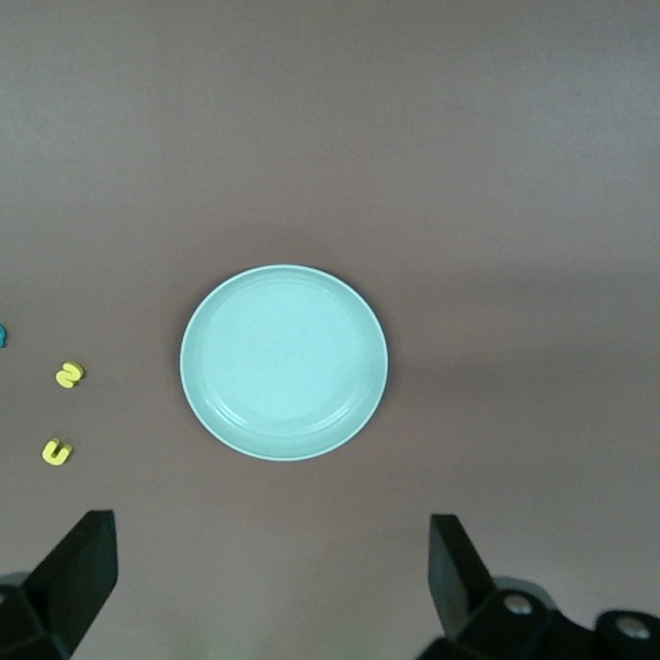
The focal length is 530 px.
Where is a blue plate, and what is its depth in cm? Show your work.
Pixel: (283, 347)
Opposite edges: (180, 363), (387, 363)
Size in pixels = 387 - 180 = 207 px
Physical size ≈ 19.8 cm
Depth = focal length × physical size / size in pixels = 530 × 19.8 / 207 = 50.7 cm
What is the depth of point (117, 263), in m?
0.501
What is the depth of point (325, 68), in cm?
46.1
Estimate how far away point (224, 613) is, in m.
0.616
